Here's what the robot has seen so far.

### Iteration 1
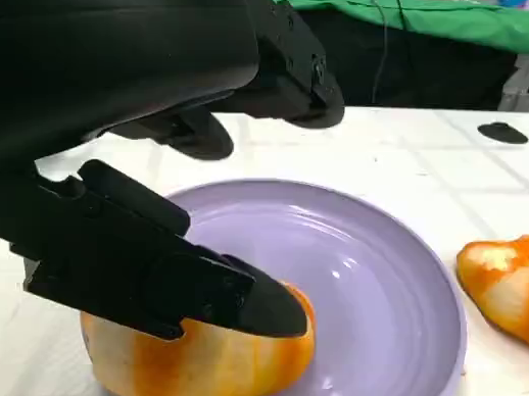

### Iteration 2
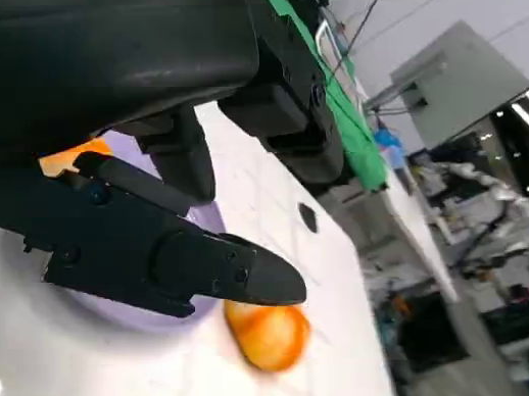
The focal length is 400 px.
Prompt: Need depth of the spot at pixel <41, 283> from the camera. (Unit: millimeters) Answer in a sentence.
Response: I'd estimate 241 millimeters.

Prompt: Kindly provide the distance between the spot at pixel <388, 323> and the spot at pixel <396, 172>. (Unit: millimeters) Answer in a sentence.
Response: It comes to 1280 millimeters.

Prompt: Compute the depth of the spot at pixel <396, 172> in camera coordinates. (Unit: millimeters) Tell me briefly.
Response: 1539 millimeters.

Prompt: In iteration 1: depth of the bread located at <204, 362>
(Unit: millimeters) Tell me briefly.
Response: Approximately 145 millimeters.

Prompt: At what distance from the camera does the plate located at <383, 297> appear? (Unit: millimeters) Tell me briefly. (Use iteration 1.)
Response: 240 millimeters or so.

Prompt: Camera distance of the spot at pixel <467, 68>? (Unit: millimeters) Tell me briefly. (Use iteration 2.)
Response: Depth: 1367 millimeters.

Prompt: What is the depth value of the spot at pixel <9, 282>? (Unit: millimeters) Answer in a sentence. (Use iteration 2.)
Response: The camera is 226 millimeters from the spot at pixel <9, 282>.

